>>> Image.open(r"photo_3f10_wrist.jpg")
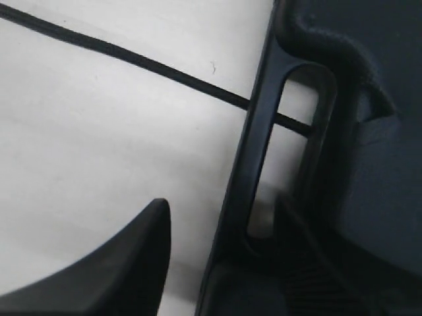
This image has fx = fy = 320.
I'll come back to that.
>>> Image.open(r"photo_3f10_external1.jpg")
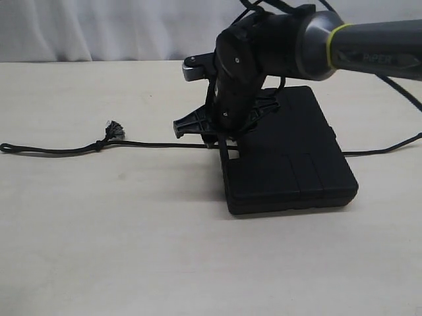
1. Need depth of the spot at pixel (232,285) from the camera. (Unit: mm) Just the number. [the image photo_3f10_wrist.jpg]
149
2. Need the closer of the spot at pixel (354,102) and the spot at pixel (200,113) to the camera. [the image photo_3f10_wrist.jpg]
spot at pixel (354,102)
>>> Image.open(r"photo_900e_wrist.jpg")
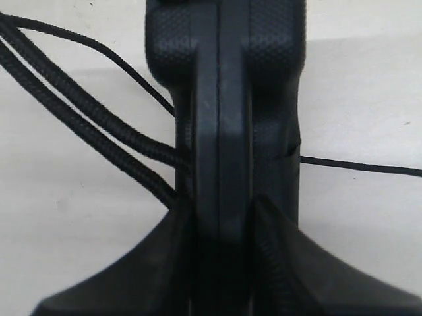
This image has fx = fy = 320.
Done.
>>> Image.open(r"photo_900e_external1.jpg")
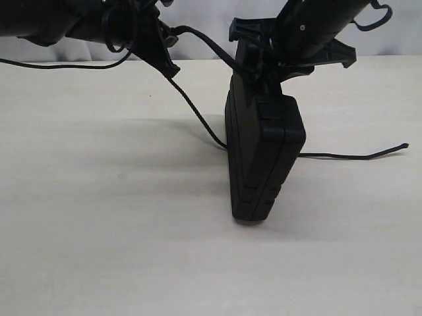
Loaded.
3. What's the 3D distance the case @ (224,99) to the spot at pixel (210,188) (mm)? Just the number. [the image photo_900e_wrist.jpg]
30
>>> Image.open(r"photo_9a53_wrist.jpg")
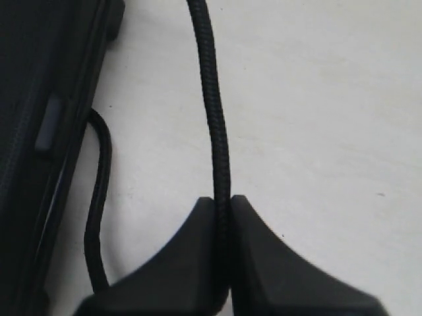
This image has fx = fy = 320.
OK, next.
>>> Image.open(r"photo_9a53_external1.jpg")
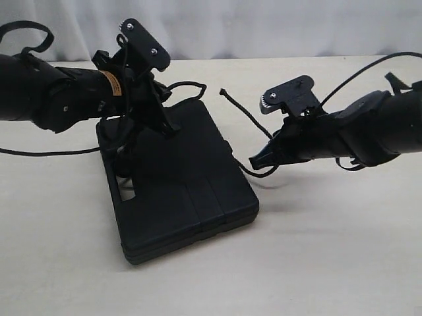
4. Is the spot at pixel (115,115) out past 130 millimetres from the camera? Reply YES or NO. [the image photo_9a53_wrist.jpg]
YES.
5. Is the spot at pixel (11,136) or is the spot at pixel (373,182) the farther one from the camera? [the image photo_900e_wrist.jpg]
spot at pixel (11,136)
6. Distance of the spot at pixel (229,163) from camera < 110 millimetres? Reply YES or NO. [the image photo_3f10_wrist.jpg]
NO.
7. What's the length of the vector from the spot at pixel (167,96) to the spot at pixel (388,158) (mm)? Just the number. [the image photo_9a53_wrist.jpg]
144
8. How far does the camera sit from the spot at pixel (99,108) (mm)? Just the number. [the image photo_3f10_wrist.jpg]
200
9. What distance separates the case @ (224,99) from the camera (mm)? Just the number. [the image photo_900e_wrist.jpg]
107
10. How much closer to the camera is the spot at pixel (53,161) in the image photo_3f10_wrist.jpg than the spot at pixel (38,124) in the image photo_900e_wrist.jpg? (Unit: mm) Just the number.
192
